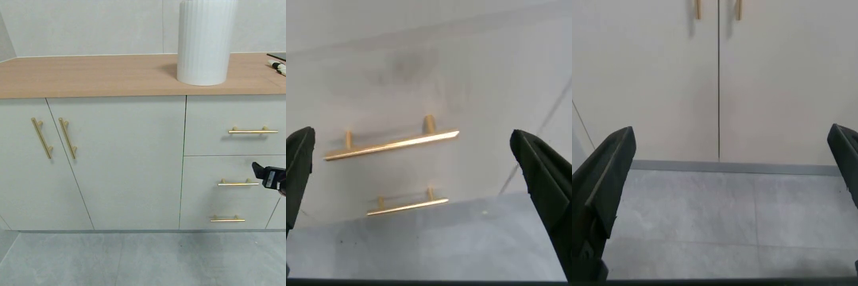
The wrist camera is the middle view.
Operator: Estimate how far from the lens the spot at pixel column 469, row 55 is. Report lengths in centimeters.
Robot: 21.9 cm.
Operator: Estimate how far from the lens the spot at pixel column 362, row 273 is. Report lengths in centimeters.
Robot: 63.8 cm.
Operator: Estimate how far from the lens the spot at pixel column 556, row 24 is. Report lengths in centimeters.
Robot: 21.4 cm.
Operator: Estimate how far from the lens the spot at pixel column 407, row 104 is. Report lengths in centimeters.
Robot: 25.1 cm.
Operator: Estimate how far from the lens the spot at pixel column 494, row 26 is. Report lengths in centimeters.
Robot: 20.2 cm.
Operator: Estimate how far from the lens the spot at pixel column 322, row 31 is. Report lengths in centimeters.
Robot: 17.0 cm.
